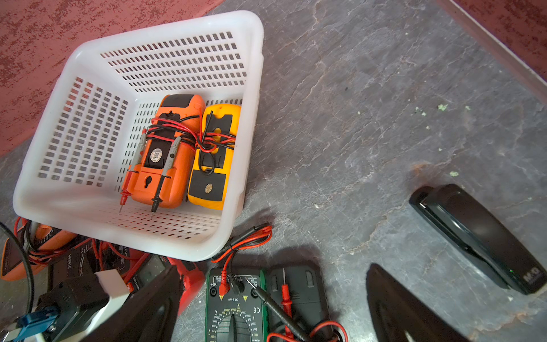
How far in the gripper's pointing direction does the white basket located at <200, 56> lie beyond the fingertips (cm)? 25.0 centimeters
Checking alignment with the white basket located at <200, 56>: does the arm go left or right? Left
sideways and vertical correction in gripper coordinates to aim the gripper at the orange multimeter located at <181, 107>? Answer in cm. Left: 13.8 centimeters, up: 3.4 centimeters
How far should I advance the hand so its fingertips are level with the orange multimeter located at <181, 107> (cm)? 23.5 centimeters
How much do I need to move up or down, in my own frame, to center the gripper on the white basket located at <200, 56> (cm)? Up: 9.9 centimeters
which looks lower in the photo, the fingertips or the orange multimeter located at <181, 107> The fingertips
